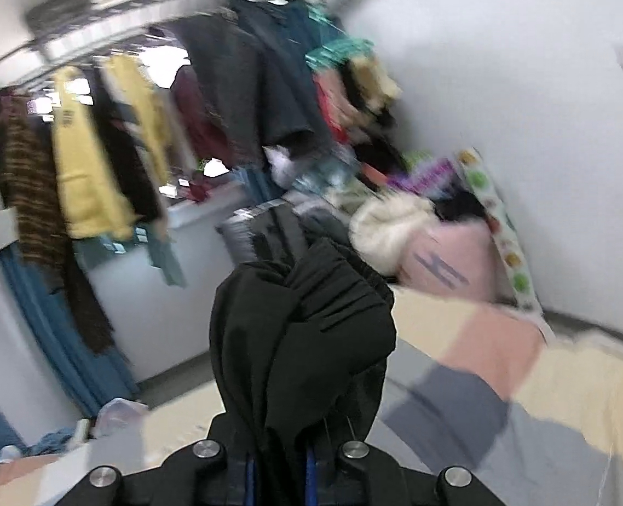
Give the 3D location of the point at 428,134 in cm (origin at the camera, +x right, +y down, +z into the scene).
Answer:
(61.4, -62.3, 161.2)

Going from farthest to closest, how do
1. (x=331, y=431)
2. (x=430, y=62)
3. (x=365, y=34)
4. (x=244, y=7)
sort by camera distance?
1. (x=365, y=34)
2. (x=430, y=62)
3. (x=244, y=7)
4. (x=331, y=431)

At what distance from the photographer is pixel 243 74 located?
114.5cm

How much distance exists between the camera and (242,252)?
6.169 feet

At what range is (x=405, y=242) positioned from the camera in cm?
146.2

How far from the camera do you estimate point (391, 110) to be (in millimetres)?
1746

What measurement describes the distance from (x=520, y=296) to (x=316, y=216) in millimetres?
1090

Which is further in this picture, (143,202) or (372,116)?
(372,116)

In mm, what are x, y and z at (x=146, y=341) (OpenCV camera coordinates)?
(-1065, 560, 1949)

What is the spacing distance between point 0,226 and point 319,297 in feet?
7.139

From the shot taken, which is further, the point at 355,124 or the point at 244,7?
the point at 355,124

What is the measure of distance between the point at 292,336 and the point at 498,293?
5.372 feet

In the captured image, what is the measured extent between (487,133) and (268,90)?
0.968 meters

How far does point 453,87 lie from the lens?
4.485 feet

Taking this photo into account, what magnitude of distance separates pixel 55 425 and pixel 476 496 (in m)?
2.018

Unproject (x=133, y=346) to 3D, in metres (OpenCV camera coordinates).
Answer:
(-1.147, 0.584, 1.907)

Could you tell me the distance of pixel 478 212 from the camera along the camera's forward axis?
1423mm

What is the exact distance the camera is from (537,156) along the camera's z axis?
1.151 meters

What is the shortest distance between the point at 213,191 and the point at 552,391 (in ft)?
6.573

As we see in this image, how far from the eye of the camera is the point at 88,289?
1.100 m

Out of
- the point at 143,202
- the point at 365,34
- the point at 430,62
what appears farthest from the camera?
the point at 365,34

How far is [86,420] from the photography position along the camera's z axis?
997 mm
